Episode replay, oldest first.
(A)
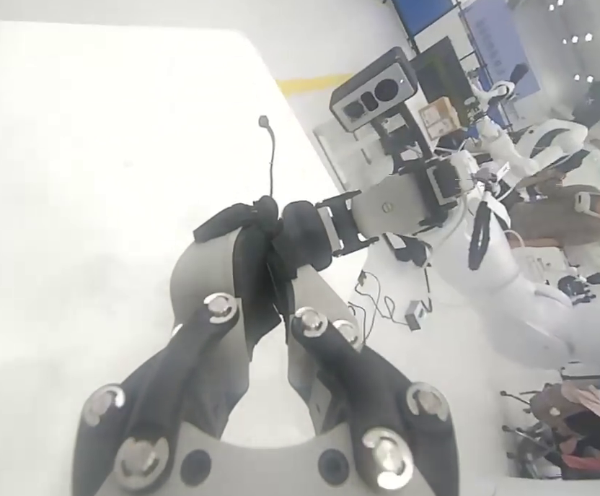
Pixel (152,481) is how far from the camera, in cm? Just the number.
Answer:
5.5
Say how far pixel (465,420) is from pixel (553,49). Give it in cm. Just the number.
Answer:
585.6
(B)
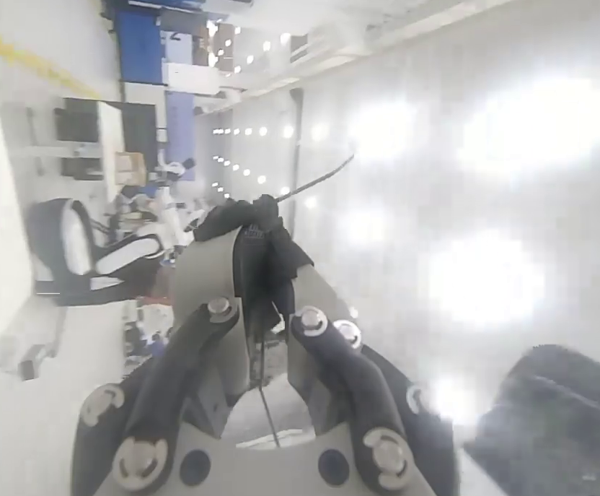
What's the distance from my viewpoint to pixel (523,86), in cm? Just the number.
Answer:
392.8
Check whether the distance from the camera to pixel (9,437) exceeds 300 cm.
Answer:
nope
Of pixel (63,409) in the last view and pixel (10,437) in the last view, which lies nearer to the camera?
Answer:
pixel (10,437) in the last view
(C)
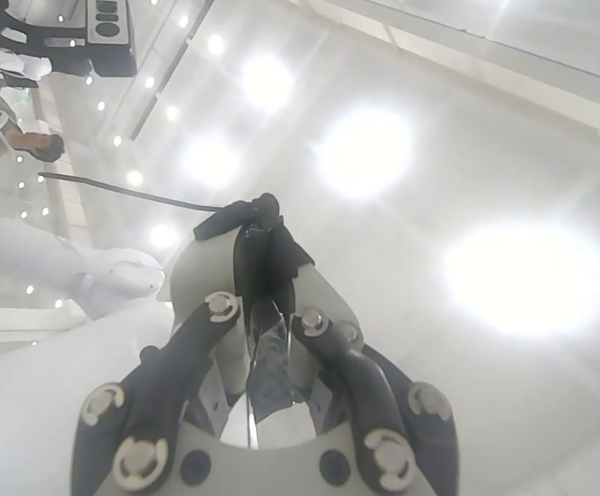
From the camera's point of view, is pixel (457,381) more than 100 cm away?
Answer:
yep
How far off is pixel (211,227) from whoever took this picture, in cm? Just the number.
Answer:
12.3
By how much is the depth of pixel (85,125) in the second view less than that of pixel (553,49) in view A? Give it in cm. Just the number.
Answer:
271.3
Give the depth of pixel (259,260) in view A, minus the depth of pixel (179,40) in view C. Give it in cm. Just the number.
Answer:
-518.3
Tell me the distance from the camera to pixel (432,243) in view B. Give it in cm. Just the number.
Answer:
470.2
